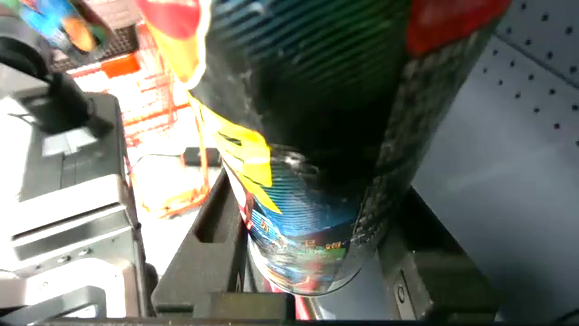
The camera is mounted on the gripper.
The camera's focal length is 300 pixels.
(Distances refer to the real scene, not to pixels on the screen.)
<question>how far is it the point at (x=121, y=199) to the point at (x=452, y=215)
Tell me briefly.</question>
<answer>Best guess: 0.408 m.</answer>
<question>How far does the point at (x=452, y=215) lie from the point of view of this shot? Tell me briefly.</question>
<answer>Close to 0.267 m.</answer>
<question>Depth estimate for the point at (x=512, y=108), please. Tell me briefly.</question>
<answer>About 0.312 m from the camera.</answer>
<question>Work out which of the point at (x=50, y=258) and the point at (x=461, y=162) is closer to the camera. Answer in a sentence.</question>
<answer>The closer one is the point at (x=461, y=162).</answer>
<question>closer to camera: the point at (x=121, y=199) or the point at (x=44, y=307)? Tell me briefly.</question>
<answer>The point at (x=44, y=307), I think.</answer>
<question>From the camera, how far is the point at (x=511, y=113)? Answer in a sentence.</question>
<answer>It's about 0.314 m away.</answer>
